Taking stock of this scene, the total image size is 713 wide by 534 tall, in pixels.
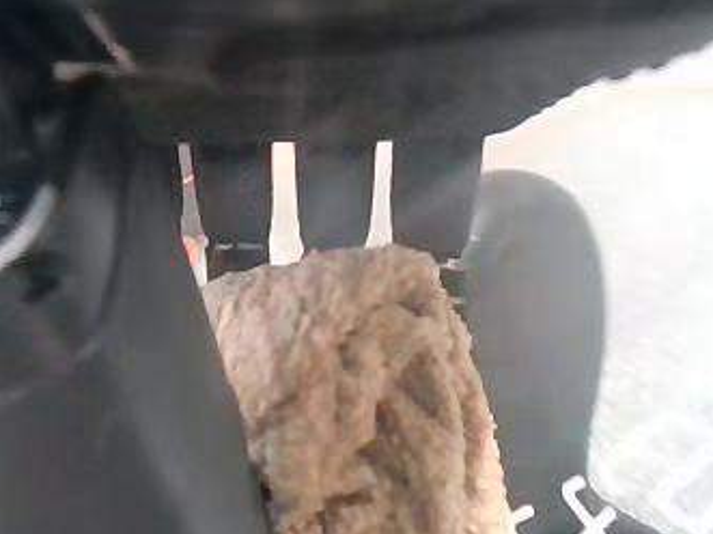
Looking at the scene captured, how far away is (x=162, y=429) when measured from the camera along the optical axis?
0.058 metres

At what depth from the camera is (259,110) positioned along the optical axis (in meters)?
0.067

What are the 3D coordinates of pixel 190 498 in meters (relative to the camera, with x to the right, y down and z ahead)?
(-0.017, 0.023, 0.062)

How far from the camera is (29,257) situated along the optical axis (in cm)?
4.5

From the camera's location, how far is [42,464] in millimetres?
53

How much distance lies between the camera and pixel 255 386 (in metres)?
0.088

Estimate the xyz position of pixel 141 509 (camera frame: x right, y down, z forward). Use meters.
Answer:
(-0.021, 0.023, 0.059)

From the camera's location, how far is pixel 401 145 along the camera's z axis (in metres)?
0.097

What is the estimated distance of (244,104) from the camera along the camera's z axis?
0.065 m

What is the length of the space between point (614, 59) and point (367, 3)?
25mm

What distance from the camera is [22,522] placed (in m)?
0.056

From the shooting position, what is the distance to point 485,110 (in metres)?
0.074

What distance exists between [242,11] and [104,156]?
0.016m

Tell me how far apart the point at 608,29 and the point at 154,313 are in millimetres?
45

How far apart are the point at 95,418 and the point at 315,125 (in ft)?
0.129

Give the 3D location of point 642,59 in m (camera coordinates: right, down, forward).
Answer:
(0.025, -0.018, 0.064)

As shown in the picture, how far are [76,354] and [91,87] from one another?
0.075ft
